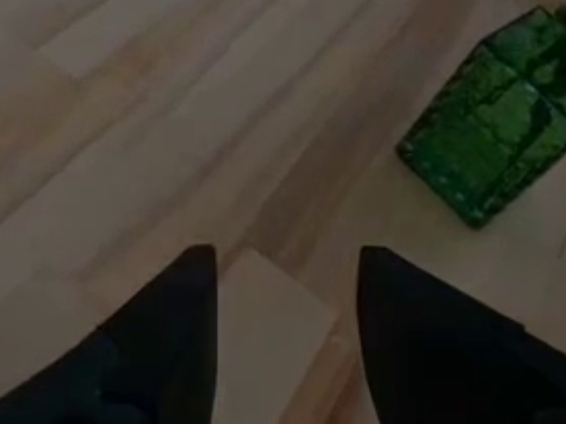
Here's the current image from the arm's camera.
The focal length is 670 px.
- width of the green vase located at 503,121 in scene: 5 cm.
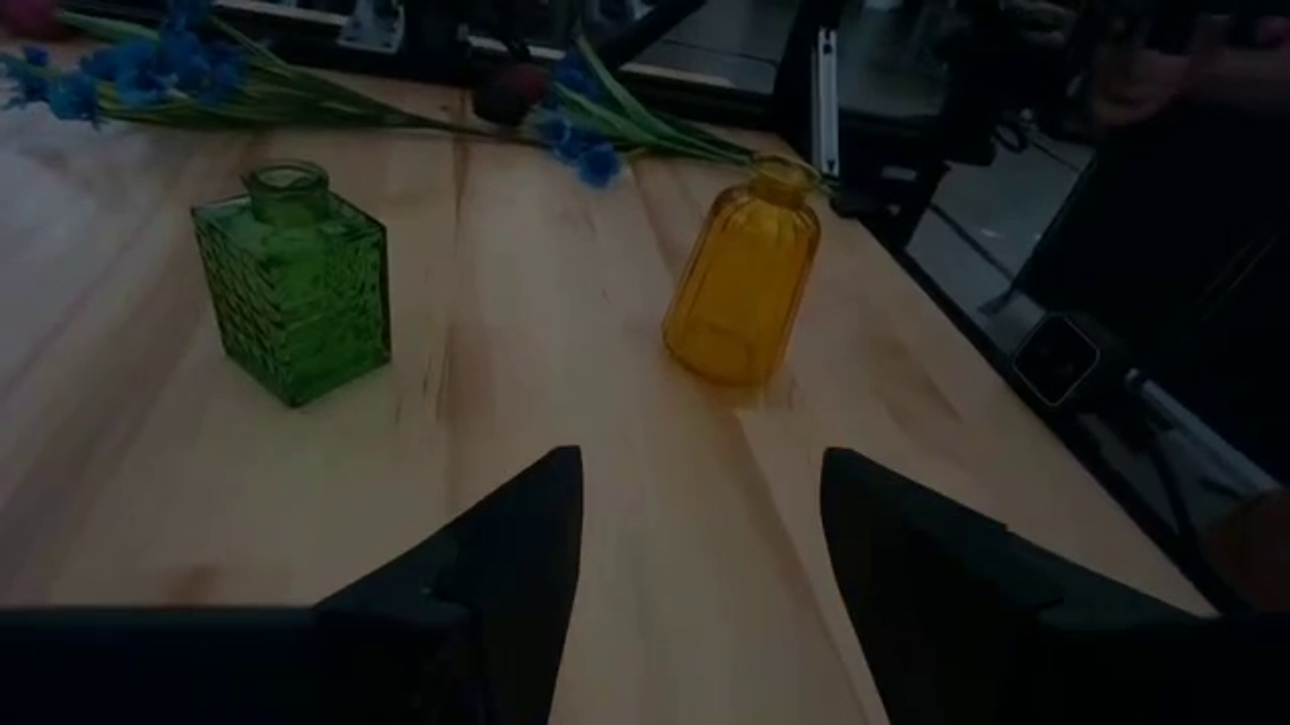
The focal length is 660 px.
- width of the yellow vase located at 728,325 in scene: 6 cm.
